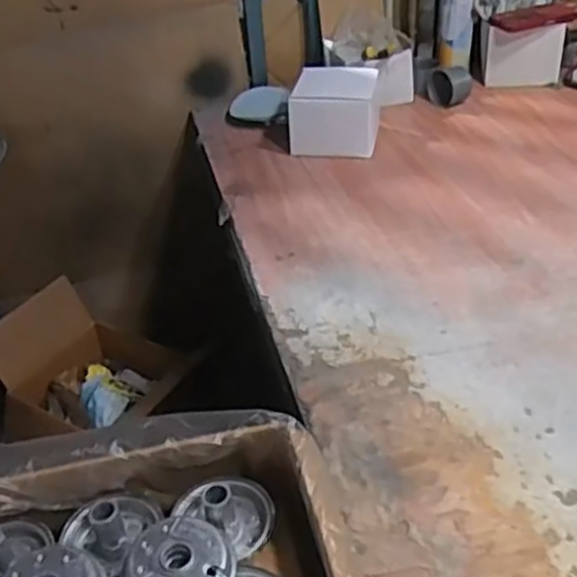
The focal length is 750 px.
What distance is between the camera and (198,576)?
59.4 centimetres

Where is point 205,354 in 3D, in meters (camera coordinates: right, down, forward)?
(-0.147, 0.116, 1.311)

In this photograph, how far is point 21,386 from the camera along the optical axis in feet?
4.732

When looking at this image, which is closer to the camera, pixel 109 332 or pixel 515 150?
pixel 515 150

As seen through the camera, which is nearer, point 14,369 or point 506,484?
point 506,484

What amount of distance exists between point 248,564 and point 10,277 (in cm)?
104.1

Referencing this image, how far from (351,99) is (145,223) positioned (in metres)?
0.568

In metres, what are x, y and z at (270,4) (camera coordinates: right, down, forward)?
(-0.035, -0.561, 1.467)

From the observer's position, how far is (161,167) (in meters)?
1.509

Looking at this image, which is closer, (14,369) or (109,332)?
(14,369)

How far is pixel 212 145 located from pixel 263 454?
2.474 feet

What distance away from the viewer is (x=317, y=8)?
1.442m

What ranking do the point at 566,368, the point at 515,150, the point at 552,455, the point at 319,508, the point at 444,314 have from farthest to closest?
the point at 515,150
the point at 444,314
the point at 566,368
the point at 552,455
the point at 319,508

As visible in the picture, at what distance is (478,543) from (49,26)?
1161 millimetres

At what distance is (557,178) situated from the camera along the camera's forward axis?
44.90 inches

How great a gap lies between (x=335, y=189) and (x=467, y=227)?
0.757ft

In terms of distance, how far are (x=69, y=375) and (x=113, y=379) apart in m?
0.089

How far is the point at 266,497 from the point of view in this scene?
0.685m

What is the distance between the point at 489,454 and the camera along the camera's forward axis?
0.691m

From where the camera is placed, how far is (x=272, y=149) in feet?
4.254

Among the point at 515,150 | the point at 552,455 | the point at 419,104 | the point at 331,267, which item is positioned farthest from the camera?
the point at 419,104

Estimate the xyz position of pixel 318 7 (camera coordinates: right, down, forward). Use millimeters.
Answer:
(58, -545, 1442)

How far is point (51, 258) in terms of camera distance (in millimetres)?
1526
